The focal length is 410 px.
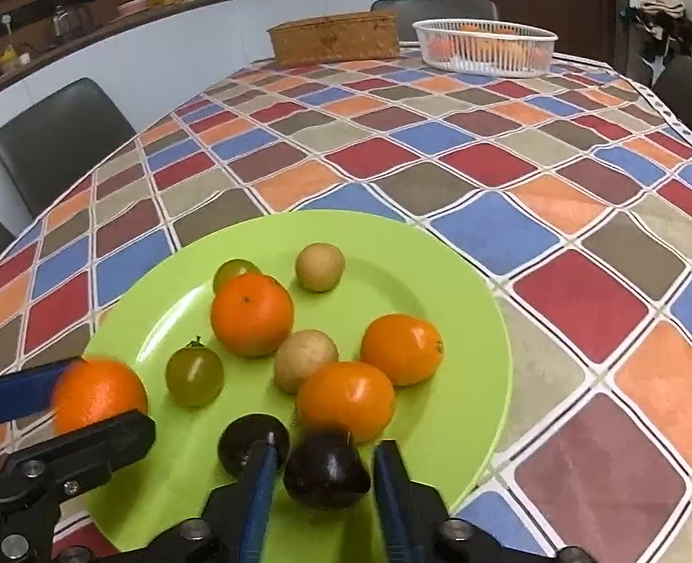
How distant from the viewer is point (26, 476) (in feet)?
0.234

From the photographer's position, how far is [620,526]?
4.54 inches

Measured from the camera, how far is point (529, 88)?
528 millimetres

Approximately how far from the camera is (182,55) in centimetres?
132.8

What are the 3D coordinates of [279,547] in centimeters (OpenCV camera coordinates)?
(-2.3, 9.2, 11.9)

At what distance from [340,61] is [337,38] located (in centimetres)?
5.1

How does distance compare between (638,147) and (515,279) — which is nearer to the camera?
(515,279)

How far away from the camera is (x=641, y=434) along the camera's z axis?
0.143m

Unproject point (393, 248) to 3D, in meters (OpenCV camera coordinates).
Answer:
(0.027, -0.019, 0.232)

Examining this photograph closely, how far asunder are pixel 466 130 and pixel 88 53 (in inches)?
46.23

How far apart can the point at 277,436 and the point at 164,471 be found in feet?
0.198

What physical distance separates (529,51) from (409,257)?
584 millimetres

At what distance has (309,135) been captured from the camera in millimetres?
433

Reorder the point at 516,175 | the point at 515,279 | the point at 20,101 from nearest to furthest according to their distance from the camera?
the point at 515,279
the point at 516,175
the point at 20,101

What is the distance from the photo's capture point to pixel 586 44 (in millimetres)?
1662

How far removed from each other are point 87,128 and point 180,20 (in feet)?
2.411

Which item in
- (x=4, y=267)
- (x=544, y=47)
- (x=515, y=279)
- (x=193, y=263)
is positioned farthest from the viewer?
(x=544, y=47)

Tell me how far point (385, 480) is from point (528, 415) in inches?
3.79

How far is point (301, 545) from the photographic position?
119mm

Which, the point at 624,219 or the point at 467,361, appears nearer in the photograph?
the point at 467,361

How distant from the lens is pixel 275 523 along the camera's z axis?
0.421ft

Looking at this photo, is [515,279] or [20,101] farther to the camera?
[20,101]

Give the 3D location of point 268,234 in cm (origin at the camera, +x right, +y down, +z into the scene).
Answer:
(-5.0, -3.1, 25.9)
